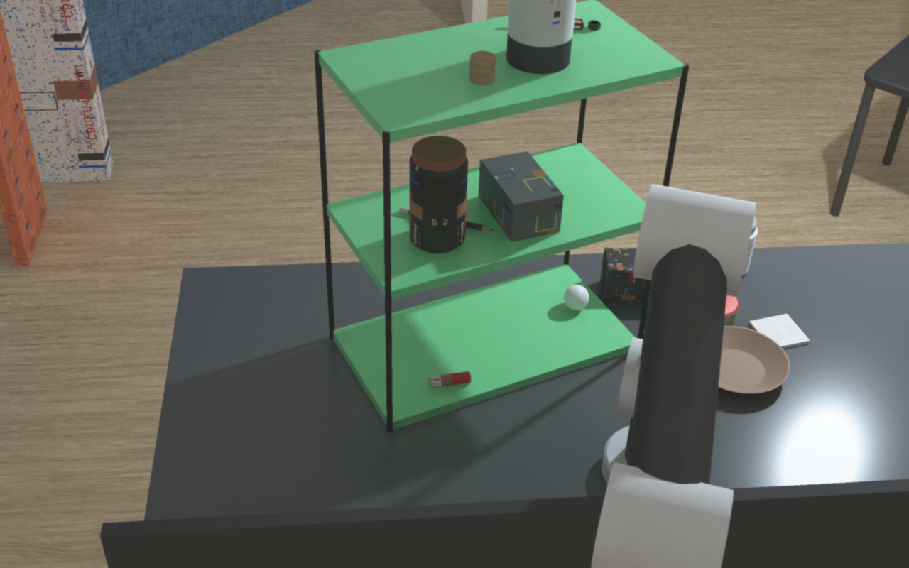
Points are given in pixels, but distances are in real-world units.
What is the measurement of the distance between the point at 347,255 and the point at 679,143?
3.963 ft

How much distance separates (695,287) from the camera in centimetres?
120.8

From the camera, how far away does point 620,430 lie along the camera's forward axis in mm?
1674

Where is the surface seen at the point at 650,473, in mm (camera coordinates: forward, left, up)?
(1105, -191, -186)

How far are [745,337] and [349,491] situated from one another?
0.72 metres

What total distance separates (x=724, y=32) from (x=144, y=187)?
2.27 metres

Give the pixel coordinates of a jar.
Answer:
[438, 194]

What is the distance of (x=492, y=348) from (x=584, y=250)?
1386 millimetres

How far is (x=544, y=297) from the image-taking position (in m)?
1.95

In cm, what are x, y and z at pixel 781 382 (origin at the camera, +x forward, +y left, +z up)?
(178.1, -51.5, -15.5)

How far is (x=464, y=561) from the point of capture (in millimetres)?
1436

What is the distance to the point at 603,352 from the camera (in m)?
1.84

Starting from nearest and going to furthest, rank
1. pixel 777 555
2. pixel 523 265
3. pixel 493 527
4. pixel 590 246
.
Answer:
pixel 493 527 < pixel 777 555 < pixel 523 265 < pixel 590 246

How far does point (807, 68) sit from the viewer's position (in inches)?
161.19

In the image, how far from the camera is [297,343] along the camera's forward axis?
1861 millimetres

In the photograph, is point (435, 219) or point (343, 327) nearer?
point (435, 219)

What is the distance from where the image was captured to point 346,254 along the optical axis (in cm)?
313.3

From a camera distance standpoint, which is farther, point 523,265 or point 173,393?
point 523,265

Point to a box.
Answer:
(520, 196)
